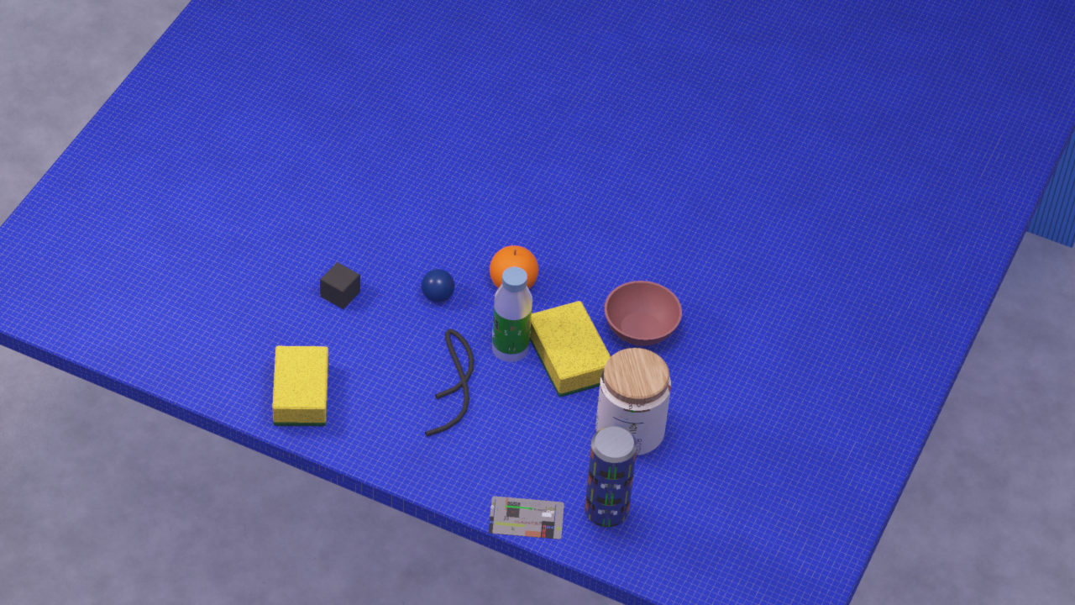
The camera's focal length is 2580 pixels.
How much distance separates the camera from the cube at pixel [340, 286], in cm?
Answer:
about 322cm
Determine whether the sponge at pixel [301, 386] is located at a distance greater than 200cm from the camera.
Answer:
yes
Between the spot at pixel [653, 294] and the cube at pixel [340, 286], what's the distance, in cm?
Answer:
about 39cm
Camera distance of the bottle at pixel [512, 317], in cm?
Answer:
about 314cm
